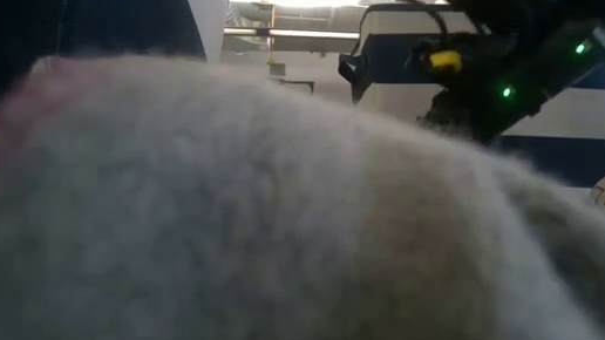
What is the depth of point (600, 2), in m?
0.307
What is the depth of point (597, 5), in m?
0.311
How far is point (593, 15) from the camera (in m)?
0.318
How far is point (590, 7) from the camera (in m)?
0.316
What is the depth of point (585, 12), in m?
0.322
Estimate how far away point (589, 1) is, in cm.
31.6
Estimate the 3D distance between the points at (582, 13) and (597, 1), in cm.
1.6
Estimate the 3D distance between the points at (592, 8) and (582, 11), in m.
0.009
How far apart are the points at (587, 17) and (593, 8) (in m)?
0.009
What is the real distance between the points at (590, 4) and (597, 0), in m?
0.006
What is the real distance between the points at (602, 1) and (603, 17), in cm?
1.4
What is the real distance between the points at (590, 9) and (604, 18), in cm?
1.2
